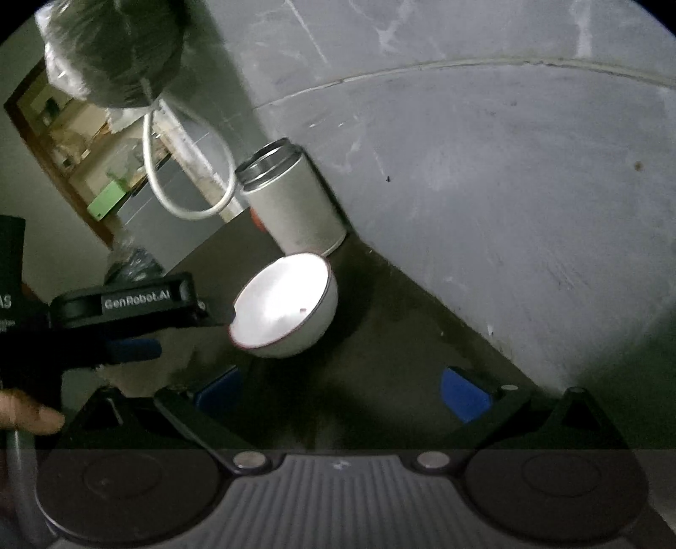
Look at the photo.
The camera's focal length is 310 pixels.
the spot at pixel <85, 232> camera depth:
144 cm.
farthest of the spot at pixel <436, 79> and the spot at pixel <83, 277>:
The spot at pixel <83, 277>.
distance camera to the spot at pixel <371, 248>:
26 cm.
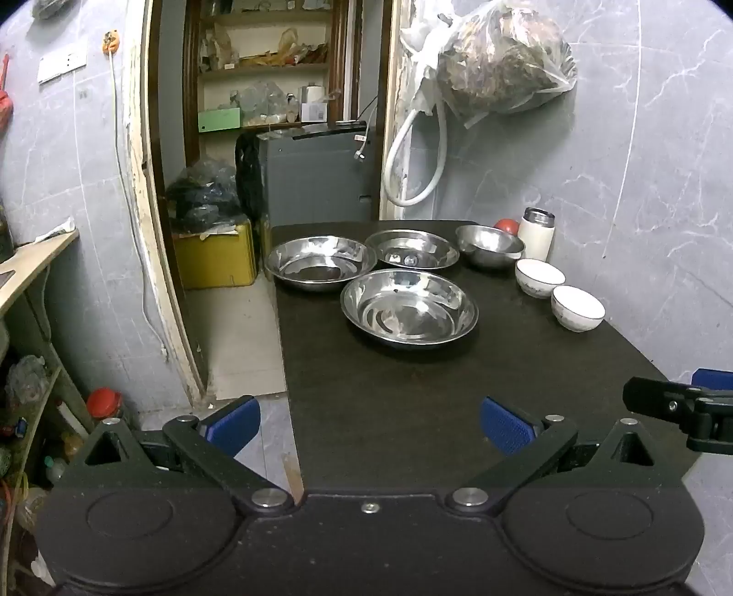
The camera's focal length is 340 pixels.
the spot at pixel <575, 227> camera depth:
51 cm.
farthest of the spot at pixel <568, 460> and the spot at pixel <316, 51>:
The spot at pixel <316, 51>.
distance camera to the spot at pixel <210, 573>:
4 cm.
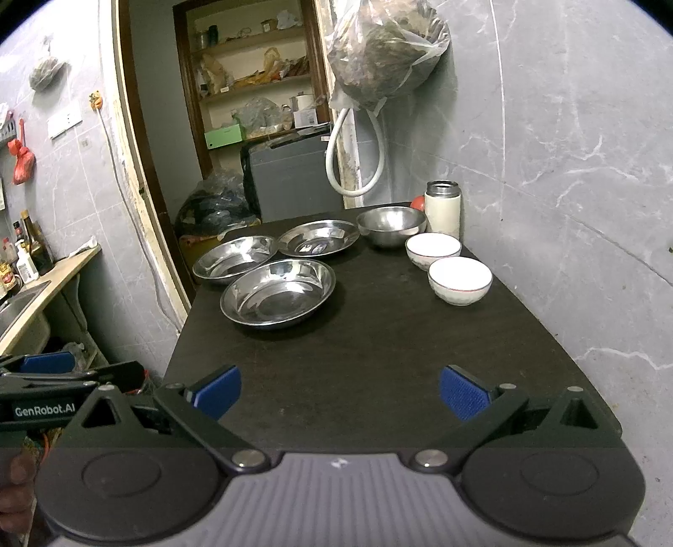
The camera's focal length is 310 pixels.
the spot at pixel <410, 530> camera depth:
4 cm.
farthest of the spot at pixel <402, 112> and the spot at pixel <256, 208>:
The spot at pixel <256, 208>.
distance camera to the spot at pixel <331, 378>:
31 cm.
